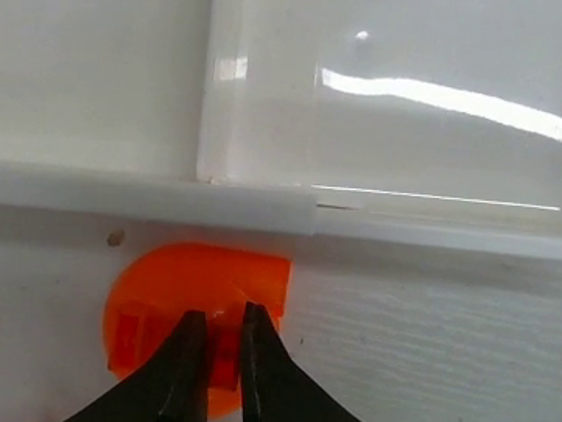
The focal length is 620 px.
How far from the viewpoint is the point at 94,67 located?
162mm

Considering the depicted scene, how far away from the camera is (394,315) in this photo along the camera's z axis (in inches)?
6.50

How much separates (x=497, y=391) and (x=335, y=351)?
0.04 metres

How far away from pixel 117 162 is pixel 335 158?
0.06 meters

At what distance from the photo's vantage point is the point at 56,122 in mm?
162

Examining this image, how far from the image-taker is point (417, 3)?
0.16m

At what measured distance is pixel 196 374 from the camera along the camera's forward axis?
121 mm

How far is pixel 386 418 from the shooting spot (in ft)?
0.54

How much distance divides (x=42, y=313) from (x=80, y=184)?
7.8 centimetres

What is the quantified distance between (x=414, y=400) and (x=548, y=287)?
0.05m

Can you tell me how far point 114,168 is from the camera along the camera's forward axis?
16.2cm

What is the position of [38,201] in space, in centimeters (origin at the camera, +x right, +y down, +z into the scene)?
(-4.2, -0.2, 10.3)

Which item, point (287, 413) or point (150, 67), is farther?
point (150, 67)

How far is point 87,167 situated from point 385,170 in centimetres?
7.8

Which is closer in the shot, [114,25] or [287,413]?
[287,413]

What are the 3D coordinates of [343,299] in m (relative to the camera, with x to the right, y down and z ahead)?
(0.016, 0.024, 0.165)

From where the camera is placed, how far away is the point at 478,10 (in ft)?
0.53

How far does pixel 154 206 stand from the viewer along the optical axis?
10.3cm

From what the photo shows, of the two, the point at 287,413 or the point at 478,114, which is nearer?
the point at 287,413

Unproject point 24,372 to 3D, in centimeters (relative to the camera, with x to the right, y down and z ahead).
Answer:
(-7.2, 4.5, 16.7)
